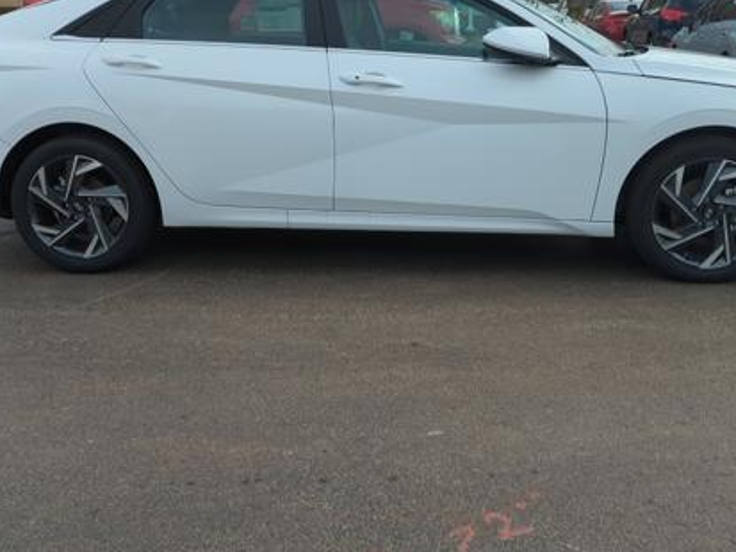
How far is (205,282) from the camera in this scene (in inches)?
200

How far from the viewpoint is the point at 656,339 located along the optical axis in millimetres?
4181

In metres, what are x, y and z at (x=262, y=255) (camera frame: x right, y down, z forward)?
(-0.63, -0.12, 5.58)

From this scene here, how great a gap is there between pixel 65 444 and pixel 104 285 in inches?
69.8

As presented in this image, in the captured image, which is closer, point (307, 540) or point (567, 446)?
point (307, 540)

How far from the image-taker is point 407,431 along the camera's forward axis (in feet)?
11.2

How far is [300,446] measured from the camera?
331 centimetres

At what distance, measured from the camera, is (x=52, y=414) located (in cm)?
358

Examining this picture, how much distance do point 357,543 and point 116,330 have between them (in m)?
2.06

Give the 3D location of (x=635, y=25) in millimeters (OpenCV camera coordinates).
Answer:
(4032, -3774, 13842)

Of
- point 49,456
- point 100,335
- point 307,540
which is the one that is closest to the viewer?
point 307,540

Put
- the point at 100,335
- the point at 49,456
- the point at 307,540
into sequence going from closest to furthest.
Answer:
the point at 307,540
the point at 49,456
the point at 100,335

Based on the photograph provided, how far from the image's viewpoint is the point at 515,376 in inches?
151

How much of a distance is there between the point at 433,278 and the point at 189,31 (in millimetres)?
1854

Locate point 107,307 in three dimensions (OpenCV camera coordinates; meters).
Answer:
(-1.30, 0.15, 4.70)

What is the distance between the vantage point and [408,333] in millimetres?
4300

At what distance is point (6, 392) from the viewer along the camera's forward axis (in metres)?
3.77

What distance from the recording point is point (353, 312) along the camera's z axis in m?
4.59

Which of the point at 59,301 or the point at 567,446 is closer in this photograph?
the point at 567,446

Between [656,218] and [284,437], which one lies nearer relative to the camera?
[284,437]

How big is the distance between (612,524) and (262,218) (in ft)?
9.00

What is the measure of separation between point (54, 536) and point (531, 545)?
140 cm

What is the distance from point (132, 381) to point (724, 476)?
2.26 meters
